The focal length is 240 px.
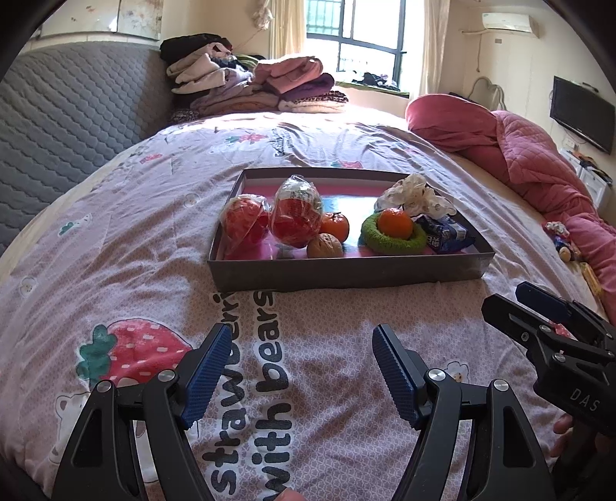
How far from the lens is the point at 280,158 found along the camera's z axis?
1.518 feet

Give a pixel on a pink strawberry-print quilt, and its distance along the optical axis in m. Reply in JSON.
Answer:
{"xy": [135, 239], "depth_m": 0.244}

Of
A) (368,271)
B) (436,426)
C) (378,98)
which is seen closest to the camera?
(436,426)

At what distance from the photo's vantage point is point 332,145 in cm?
54.3

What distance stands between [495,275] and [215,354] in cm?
30.7

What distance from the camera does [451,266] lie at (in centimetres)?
20.7

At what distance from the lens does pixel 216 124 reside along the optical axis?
2.300ft

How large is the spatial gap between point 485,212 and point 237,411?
49.6 cm

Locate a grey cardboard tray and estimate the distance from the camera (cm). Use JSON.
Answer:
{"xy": [347, 274], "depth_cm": 19.8}

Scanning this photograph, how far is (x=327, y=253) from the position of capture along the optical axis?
0.671 ft

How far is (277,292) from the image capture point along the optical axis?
0.201 m

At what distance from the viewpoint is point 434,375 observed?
71mm

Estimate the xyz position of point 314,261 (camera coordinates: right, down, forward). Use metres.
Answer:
(0.008, -0.003, 0.186)

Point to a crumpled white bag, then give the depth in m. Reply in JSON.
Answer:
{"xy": [414, 197], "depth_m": 0.248}

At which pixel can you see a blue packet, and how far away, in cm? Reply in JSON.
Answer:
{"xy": [445, 233], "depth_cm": 23.0}

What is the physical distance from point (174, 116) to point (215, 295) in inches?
50.66

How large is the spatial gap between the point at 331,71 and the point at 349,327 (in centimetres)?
350.6

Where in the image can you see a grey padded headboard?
[58, 123]

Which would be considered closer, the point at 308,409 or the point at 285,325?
the point at 308,409

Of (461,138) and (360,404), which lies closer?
(360,404)

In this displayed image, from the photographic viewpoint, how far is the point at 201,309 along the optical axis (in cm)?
18.7

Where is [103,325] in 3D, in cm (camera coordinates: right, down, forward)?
(-17.8, 5.3, 14.9)

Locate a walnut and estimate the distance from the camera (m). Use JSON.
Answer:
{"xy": [324, 247], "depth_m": 0.206}
